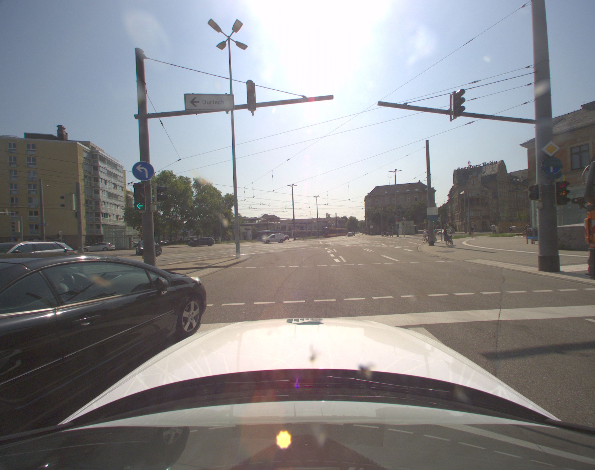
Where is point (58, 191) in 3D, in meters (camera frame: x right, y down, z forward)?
(-50.61, -8.75, 46.35)

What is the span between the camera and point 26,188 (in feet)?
148

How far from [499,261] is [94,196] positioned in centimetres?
7156

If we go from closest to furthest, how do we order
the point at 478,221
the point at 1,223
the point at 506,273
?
1. the point at 506,273
2. the point at 1,223
3. the point at 478,221

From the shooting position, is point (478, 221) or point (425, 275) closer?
point (425, 275)

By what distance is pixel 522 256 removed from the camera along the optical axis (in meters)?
11.4

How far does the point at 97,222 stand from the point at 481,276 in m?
69.8

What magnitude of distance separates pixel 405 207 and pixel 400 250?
66.5m

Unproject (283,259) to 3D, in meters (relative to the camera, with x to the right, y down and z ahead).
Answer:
(-1.11, 1.58, 13.78)

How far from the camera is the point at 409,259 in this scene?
12.6 metres

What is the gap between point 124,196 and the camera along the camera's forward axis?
217 feet

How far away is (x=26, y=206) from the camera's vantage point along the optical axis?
45.0m

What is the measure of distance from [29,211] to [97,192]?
1167 centimetres

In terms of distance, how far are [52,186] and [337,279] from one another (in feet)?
217

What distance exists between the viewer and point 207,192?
6666 cm

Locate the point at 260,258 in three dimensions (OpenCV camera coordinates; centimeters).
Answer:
(-279, 163, 1513)

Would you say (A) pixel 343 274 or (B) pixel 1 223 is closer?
(A) pixel 343 274

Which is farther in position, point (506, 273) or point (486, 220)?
point (486, 220)

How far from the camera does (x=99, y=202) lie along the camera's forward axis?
52.1 meters

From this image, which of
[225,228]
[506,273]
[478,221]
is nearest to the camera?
[506,273]

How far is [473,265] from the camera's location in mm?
10229

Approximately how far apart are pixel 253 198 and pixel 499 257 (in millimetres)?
19944

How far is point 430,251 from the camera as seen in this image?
56.3 feet
